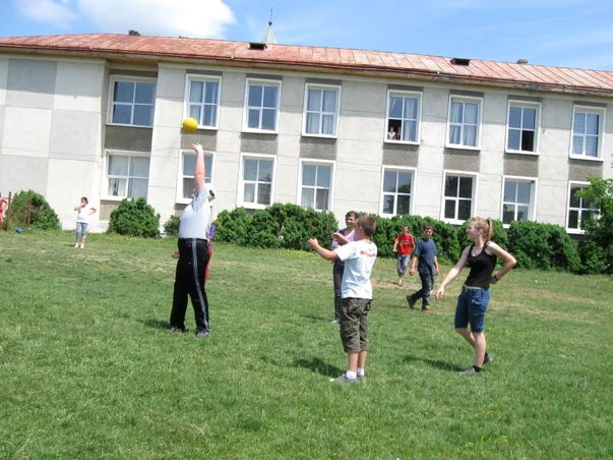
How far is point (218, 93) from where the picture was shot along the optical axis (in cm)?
2801

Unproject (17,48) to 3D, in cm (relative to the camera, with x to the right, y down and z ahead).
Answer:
(-1244, -782, 2776)

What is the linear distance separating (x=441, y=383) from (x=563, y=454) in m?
1.97

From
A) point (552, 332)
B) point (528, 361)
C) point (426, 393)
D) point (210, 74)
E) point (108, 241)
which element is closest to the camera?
point (426, 393)

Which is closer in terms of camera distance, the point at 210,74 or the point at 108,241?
the point at 108,241

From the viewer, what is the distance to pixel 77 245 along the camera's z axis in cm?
2013

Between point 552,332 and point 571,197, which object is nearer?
point 552,332

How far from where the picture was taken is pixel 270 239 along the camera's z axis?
25.7 meters

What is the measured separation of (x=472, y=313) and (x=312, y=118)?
70.5 ft

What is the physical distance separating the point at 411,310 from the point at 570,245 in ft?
51.8

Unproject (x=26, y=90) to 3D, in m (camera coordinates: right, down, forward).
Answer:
(-12.26, -6.13, 28.26)

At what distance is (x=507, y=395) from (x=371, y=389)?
1445 mm

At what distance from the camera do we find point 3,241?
1980cm

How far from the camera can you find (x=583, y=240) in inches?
1087

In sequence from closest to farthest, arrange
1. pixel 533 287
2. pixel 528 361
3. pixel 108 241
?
1. pixel 528 361
2. pixel 533 287
3. pixel 108 241

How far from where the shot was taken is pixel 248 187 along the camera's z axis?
2824cm

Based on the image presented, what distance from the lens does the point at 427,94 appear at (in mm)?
28196

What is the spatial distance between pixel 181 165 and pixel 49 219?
5.94 m

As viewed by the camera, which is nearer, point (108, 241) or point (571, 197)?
point (108, 241)

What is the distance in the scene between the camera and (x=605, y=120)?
93.8 ft

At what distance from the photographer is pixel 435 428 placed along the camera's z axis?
535cm

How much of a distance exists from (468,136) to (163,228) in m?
14.0

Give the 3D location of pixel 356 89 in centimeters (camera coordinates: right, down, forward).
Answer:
(218, -616, 2799)
